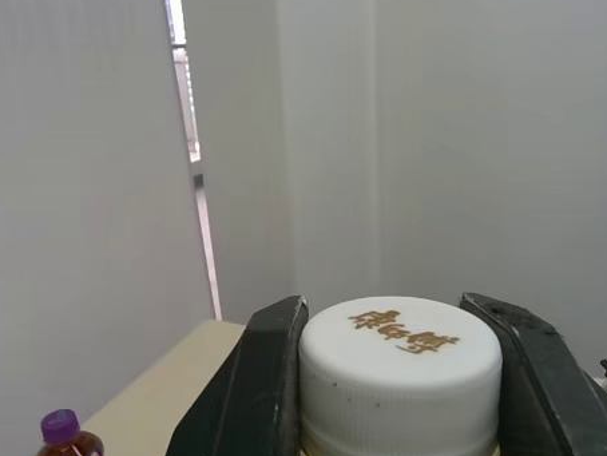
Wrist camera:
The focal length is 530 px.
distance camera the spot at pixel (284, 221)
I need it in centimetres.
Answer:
96.8 centimetres or so.
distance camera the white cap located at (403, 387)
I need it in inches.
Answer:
Around 2.6 inches.
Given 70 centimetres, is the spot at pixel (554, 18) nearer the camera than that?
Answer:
No.
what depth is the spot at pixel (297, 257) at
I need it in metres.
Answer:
Roughly 0.992 metres.
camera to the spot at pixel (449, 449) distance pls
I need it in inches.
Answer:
Estimated at 2.7 inches.
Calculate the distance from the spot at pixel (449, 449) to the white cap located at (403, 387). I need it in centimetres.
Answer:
Close to 1.2 centimetres.
